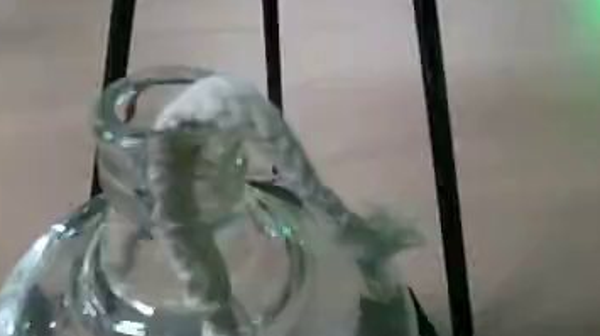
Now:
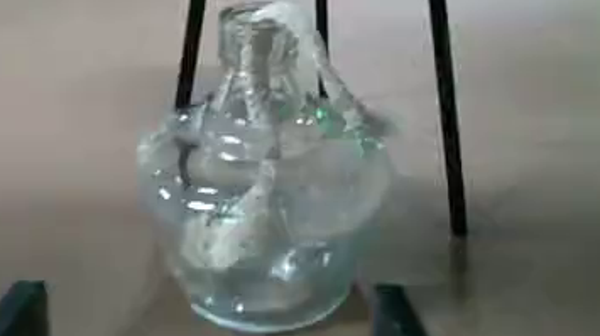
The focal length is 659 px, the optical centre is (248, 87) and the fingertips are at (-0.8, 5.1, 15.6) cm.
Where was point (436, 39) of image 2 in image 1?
[431, 107]
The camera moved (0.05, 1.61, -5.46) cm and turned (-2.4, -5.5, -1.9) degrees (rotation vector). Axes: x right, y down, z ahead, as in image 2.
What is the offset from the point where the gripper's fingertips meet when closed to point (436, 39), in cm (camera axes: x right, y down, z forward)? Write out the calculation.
Match in image 1: (431, 107)
Lens distortion: small
Without the rotation = (431, 107) rotated by (2.4, 5.5, 1.9) degrees = (501, 87)
Disparity in x = 501 − 436 = 65 px
Pixels from centre = 501 − 248 = 253 px
Depth = (focal length × move right − pixels from centre × move ahead) / disparity = (659 × 0.05 − 253 × (-5.46)) / 65 = (32.95 − (-1381.38)) / 65 = 1414.33 / 65 = 21.8 cm
Right of the camera = (x − centre x) × depth / focal length = (436 − 248) × 21.8 / 659 = 6.2 cm
Down from the camera = (y − centre y) × depth / focal length = (39 − 87) × 21.8 / 659 = -1.6 cm
From the fingertips = (right, down, depth) − fingertips = (6.2, -1.6, 21.8) − (-0.8, 5.1, 15.6) = (7.0, -6.7, 6.2) cm
Between the fingers? no
